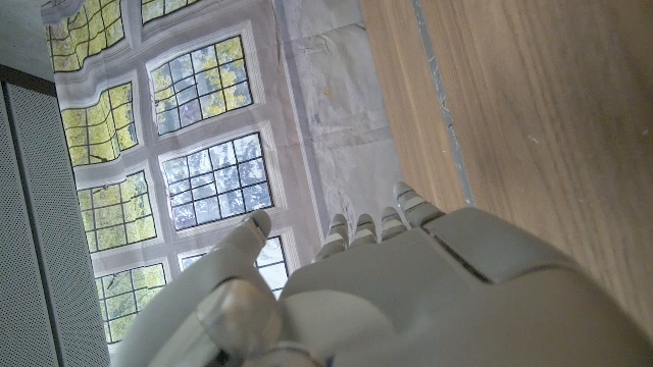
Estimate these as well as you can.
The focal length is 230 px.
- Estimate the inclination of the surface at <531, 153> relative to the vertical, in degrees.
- Roughly 90 deg.
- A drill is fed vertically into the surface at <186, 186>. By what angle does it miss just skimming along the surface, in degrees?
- Roughly 4 deg.
